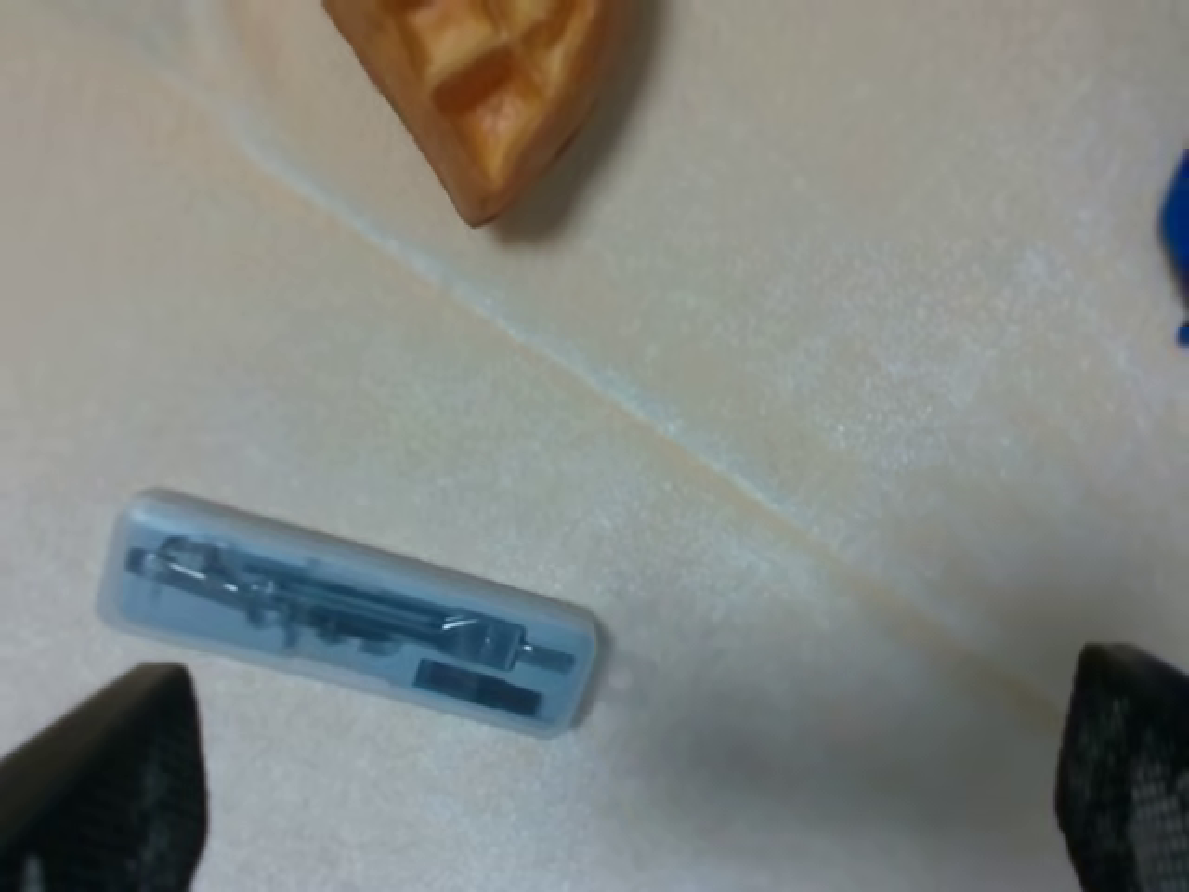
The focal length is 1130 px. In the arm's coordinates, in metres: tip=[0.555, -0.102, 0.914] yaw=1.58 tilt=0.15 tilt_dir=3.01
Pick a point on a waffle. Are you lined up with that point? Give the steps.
Waffle: pixel (493, 82)
Spot straight below the gripper: (571, 392)
Error right in the image ≈ -0.018 m
Error up in the image ≈ 0.073 m
Image right, in the arm's axes = (cos(yaw), sin(yaw)) = (cos(1.58), sin(1.58)) = (-0.009, 1.000)
Image up, in the arm's axes = (-sin(yaw), cos(yaw)) = (-1.000, -0.009)
Move = error right × image right + error up × image up = -0.018 × (-0.009, 1.000) + 0.073 × (-1.000, -0.009) = (-0.073, -0.019) m
Goal = tip + move = (0.555, -0.102) + (-0.073, -0.019) = (0.482, -0.121) m
Length of the move = √((-0.073)² + (-0.019)²) = 0.075 m
Lined up (within 0.02 m)? 0.075 ≥ 0.02, so no
